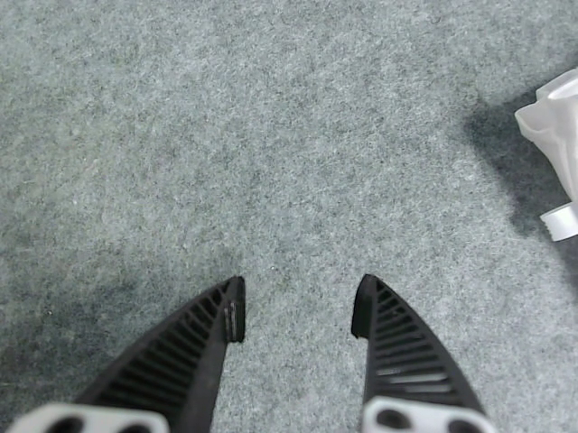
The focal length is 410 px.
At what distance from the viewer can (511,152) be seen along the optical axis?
213 millimetres

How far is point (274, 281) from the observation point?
20.2cm

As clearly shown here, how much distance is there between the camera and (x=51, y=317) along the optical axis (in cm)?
20.2

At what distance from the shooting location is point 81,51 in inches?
9.11

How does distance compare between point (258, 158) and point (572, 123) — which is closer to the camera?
point (572, 123)

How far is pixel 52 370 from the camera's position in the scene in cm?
19.7

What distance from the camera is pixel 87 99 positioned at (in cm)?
22.5

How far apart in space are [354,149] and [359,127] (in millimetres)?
13

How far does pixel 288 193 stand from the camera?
0.211 m

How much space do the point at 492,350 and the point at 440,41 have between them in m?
0.163

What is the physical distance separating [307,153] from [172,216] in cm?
7.7

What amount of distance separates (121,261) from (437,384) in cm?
16.6

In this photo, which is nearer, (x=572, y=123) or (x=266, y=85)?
(x=572, y=123)

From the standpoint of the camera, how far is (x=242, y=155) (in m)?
0.216

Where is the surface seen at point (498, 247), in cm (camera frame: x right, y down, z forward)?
(10.6, 1.8, 20.3)

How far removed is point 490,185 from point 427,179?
3.2cm

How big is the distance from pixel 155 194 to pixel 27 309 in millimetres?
84

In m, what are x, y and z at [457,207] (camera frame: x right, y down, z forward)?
(0.088, -0.002, 0.208)

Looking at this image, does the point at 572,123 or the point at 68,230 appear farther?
the point at 68,230

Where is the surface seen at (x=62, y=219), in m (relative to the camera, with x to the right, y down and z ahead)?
(-0.113, 0.004, 0.211)

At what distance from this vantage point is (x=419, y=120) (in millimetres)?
218
